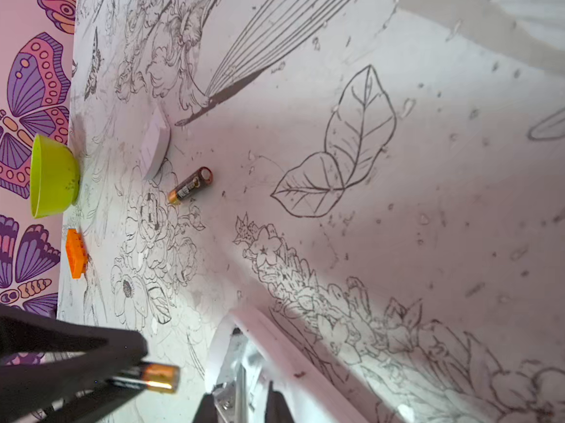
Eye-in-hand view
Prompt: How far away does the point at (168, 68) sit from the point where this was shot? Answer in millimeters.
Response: 249

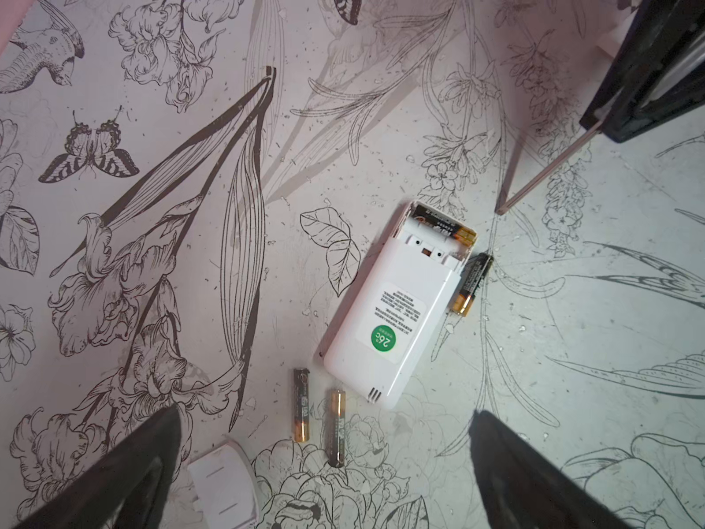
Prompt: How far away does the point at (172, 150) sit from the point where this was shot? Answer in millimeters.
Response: 241

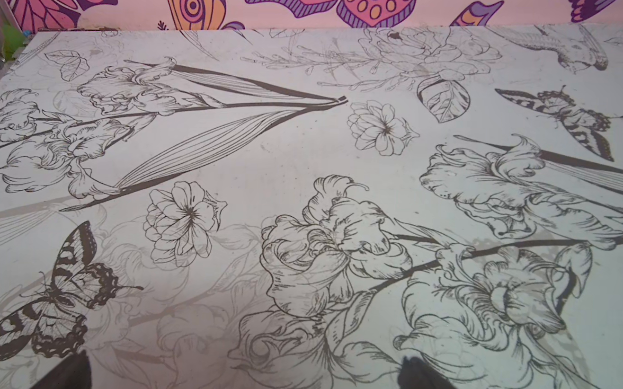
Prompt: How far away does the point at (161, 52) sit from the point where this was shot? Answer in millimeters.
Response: 317

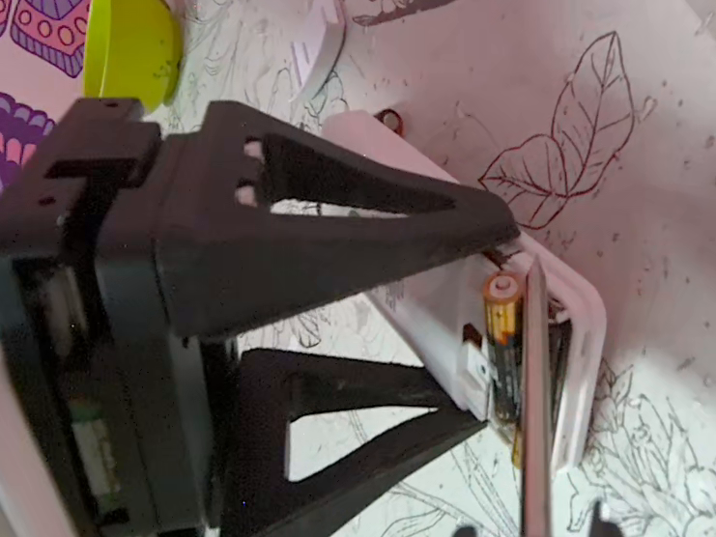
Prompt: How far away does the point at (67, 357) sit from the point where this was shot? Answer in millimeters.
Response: 144

